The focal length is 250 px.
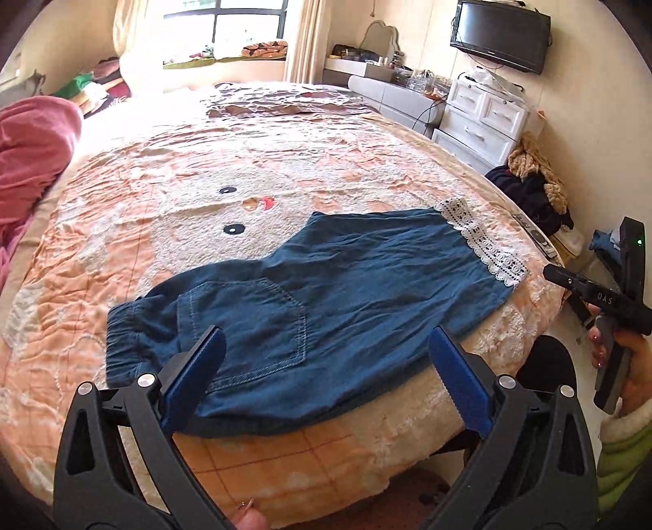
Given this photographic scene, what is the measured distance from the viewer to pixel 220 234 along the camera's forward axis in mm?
320

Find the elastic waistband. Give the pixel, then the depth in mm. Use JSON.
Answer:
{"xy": [122, 338], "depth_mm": 152}

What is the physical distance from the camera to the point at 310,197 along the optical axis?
403 millimetres

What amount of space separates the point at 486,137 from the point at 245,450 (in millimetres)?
1604

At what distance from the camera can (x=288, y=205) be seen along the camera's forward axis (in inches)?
14.94

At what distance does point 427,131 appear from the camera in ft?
4.666

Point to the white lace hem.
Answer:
[481,241]

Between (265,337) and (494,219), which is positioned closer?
(265,337)

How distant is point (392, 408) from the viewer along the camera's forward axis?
0.187 m

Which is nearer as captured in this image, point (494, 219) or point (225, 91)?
point (494, 219)

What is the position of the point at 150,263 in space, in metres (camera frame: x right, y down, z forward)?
(-0.226, 0.005, 0.266)

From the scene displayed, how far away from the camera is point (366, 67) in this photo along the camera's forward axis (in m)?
1.729

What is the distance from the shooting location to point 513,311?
27.5 centimetres

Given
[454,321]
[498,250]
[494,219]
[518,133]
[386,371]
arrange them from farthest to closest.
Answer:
1. [518,133]
2. [494,219]
3. [498,250]
4. [454,321]
5. [386,371]

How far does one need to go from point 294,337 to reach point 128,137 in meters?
0.886

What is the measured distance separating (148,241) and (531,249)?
2.279ft

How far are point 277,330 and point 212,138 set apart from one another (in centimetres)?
59.1

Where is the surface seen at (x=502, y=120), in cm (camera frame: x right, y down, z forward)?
(95.7, -75.1, 94.4)

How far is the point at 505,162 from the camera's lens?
102.9 centimetres
